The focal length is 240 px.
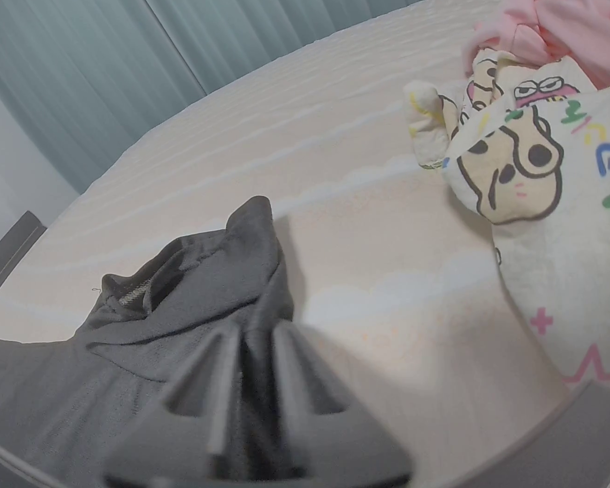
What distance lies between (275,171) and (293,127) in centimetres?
8.0

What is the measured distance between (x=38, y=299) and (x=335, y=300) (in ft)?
1.280

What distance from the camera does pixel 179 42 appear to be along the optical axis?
880 millimetres

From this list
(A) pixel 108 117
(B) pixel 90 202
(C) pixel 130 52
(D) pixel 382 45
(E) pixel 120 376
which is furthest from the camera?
(A) pixel 108 117

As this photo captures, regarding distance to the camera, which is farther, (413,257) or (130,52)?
(130,52)

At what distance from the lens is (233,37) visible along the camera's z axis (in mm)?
908

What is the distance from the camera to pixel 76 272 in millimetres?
212

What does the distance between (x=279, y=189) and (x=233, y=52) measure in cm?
128.1

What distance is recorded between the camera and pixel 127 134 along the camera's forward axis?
126.7 cm

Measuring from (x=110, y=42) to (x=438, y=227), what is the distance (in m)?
1.773

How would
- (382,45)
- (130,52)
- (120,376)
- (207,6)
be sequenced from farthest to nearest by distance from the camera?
(130,52), (207,6), (382,45), (120,376)

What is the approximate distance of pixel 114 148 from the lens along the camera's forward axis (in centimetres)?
134.0

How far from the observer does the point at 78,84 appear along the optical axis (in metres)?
0.916

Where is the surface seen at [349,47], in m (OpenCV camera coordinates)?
(0.118, -0.414, 0.422)

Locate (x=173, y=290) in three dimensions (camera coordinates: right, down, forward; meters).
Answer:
(-0.074, 0.029, 0.125)

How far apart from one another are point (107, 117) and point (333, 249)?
1.906 meters

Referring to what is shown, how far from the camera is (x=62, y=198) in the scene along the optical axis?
143.5 centimetres

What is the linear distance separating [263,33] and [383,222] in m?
1.316

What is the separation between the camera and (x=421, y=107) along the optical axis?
10.8 centimetres

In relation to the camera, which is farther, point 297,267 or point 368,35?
point 368,35

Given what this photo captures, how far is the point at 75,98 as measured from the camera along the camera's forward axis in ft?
3.223

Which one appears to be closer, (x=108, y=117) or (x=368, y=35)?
(x=368, y=35)

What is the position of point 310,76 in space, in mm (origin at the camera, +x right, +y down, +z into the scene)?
(22, -288, 361)
